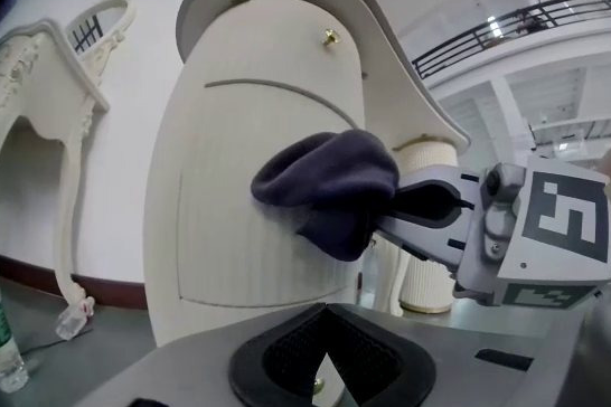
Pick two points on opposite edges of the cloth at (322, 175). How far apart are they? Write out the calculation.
Physical size ≈ 10.5 cm
Edges: (285, 149), (378, 215)
Size in pixels = √((378 - 285)² + (215 - 149)²) = 114 px
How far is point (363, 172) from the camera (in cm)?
13.2
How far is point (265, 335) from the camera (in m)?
0.066
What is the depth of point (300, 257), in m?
0.162
